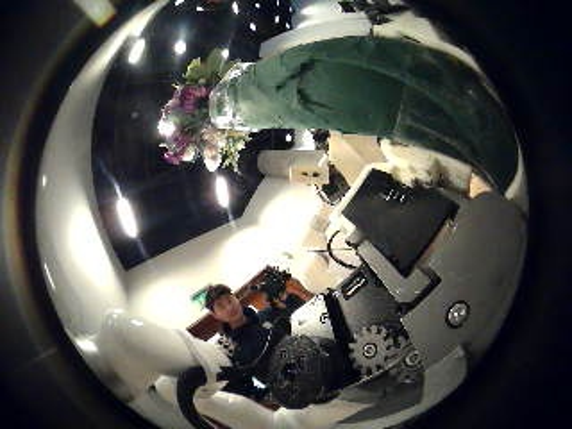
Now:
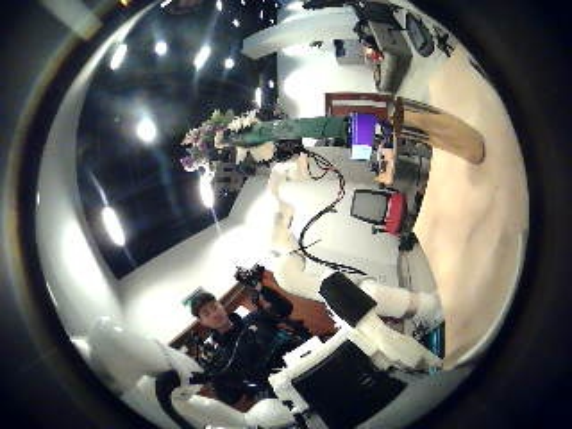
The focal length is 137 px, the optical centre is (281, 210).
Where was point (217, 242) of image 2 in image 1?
[229, 241]
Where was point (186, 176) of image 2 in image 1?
[202, 174]
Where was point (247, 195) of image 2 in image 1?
[262, 196]
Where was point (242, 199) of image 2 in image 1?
[256, 199]
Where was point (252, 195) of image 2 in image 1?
[267, 196]
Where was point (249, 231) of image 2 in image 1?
[262, 231]
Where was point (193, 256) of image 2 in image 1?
[206, 253]
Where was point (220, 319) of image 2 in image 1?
[235, 312]
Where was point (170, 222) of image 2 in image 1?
[185, 217]
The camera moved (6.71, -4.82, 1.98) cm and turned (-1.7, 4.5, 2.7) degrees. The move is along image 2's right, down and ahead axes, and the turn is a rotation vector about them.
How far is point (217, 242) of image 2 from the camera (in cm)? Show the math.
In image 1: (229, 241)
Lens distortion: small
Corrected for the turn = (229, 241) rotated by (1.7, -4.5, -2.7) degrees = (218, 240)
Disparity in y = 240 − 242 = -2 px, too small to triangulate
Depth by eye ≈ 275.8 cm
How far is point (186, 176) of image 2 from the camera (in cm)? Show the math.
In image 1: (202, 174)
Lens distortion: too large to triangulate
Depth by eye ≈ 246.5 cm
